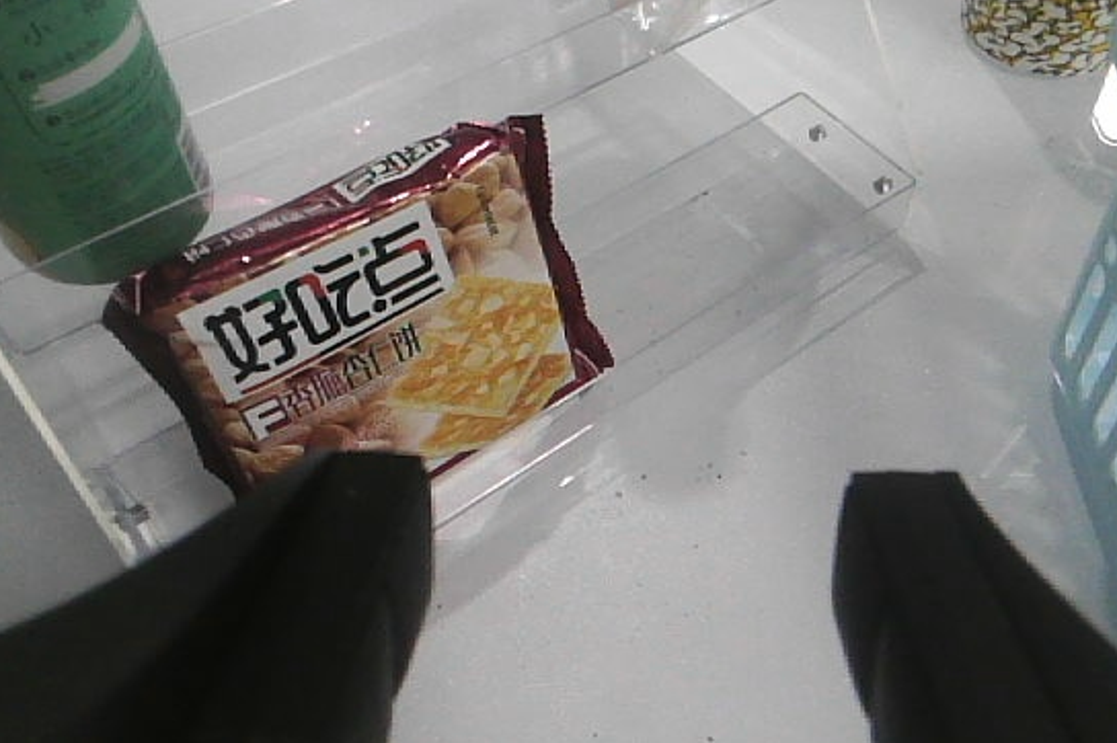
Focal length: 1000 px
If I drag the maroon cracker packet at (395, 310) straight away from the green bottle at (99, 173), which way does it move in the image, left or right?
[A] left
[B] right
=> [B]
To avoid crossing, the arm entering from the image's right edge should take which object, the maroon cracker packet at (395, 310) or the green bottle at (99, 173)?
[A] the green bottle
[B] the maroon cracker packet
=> [B]
